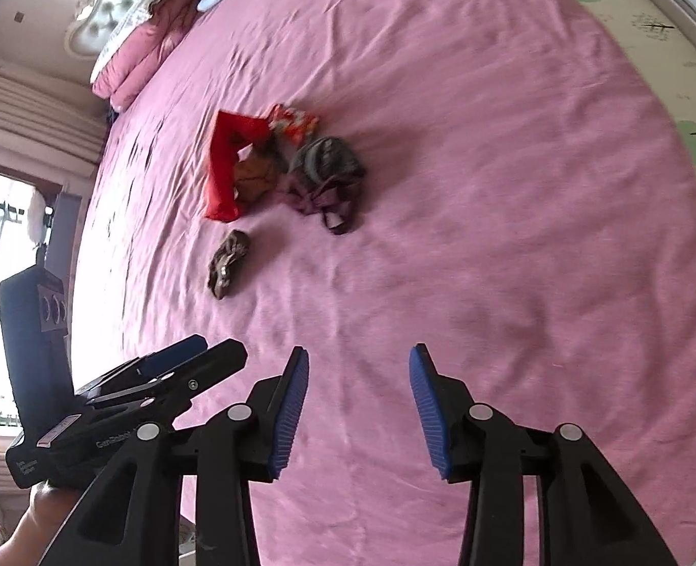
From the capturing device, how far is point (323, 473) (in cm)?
27.2

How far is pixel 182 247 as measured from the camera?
0.472m

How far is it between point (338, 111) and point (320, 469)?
395 millimetres

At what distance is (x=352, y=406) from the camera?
0.877 feet

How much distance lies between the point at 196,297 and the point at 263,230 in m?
0.161

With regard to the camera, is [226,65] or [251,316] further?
[226,65]

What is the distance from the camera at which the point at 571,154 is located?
198mm

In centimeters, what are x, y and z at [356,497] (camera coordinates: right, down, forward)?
(0.7, 20.5, 24.8)

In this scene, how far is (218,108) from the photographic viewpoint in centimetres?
50.7

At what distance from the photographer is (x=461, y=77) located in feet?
0.842

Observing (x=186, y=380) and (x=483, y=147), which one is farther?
(x=483, y=147)

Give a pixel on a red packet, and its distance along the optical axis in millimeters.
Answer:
(225,165), 339 millimeters

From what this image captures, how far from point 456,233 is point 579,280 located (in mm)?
109

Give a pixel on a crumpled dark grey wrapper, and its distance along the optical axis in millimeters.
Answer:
[327, 162], 285 millimeters

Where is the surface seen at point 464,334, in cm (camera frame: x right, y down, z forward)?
(9.0, 4.0, 22.7)

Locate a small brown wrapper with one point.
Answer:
[228, 264]

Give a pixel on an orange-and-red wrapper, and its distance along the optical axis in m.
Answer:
[294,124], 0.346 m

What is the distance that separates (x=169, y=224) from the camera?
0.517 meters

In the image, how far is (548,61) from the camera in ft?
0.685

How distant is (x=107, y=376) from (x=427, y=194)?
0.300 m
